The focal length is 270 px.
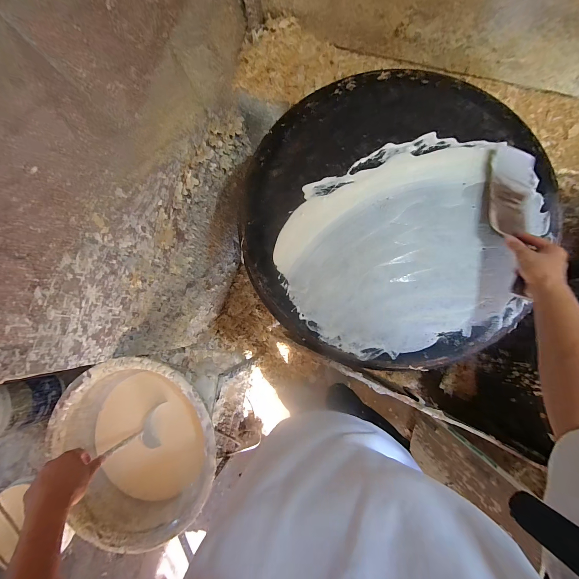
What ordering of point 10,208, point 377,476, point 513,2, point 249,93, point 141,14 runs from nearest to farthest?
point 377,476 → point 10,208 → point 141,14 → point 513,2 → point 249,93

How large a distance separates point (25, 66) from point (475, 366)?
1.219 meters

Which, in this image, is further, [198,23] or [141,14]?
[198,23]

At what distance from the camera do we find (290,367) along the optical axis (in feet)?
4.095

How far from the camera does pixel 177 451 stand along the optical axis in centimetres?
70.7

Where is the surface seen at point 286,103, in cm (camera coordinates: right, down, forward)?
(-0.7, -51.4, 74.0)

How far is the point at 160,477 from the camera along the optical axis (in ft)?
2.295

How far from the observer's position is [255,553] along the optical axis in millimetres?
199

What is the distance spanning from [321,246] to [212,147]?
459 mm

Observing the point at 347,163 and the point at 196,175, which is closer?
the point at 347,163

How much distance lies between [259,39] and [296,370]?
116.4cm

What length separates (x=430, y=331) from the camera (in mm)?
515

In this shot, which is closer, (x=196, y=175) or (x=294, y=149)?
(x=294, y=149)

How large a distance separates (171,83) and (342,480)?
0.726 meters

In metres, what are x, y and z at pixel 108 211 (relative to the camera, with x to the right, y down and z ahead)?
(-0.343, -0.147, 0.508)

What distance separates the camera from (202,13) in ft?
1.837

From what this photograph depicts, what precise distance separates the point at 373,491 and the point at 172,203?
0.688 meters

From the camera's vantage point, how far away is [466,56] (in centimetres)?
63.5

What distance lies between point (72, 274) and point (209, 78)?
0.546 m

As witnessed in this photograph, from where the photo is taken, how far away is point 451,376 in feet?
3.062

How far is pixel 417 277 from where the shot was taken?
0.520m

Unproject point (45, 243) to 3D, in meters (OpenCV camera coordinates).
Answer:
(-0.380, -0.071, 0.417)

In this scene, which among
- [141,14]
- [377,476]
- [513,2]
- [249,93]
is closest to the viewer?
[377,476]
